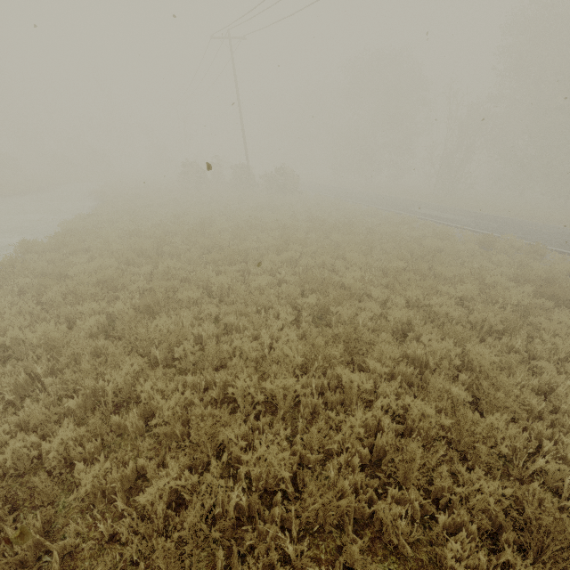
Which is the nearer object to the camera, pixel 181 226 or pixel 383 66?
pixel 181 226

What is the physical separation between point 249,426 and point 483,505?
2.70m

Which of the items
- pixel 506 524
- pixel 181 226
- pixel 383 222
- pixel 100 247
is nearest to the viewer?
pixel 506 524

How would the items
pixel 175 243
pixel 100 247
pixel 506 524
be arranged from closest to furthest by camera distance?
pixel 506 524 < pixel 100 247 < pixel 175 243

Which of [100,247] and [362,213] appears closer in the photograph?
[100,247]

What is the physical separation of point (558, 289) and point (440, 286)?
2.98 metres

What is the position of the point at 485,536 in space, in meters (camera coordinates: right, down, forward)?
(2.05, 2.57, 2.91)

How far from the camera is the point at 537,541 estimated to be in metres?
2.76

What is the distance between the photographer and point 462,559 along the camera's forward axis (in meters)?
2.61

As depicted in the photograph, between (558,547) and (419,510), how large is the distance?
115 cm

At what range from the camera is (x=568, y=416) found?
14.1ft

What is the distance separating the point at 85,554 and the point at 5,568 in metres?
0.57

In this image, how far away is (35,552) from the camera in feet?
8.61

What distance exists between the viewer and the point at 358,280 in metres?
8.16

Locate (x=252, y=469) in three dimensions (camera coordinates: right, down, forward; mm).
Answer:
(-363, 2064, 3184)

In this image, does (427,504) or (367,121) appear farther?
(367,121)

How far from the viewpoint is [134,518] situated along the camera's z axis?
287 cm

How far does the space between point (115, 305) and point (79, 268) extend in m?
2.92

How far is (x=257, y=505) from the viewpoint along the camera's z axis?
2.92 metres

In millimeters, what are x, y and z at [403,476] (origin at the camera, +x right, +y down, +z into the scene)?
(1389, 2260, 3355)

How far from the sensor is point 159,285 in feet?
23.6
